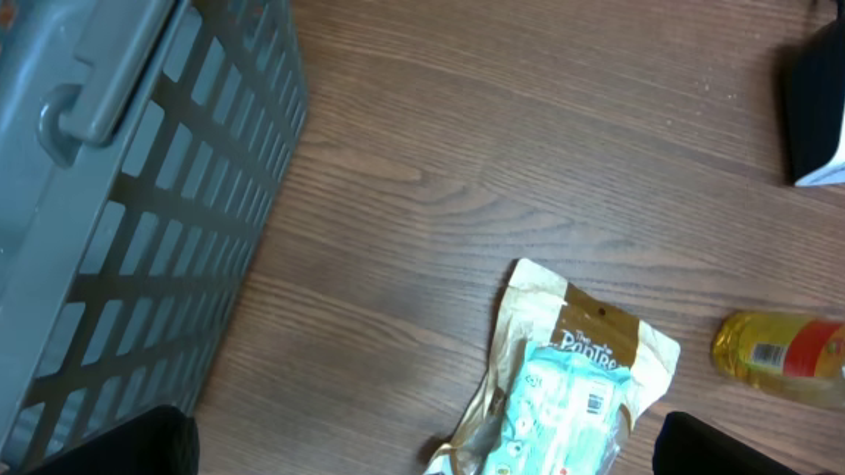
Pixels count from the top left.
Query: Which half of a mirrored copy of this photo contains the yellow bottle at x=806, y=358, left or right?
Result: left
Query: If the robot grabbed at the view's centre and missed the yellow bottle at x=806, y=358, on which side of the yellow bottle at x=806, y=358 did that attempt land, left or right?
Result: left
Query: Pulling the dark grey slatted basket at x=175, y=211 toward the side edge of the photo it's closest to: left or right?
Result: left
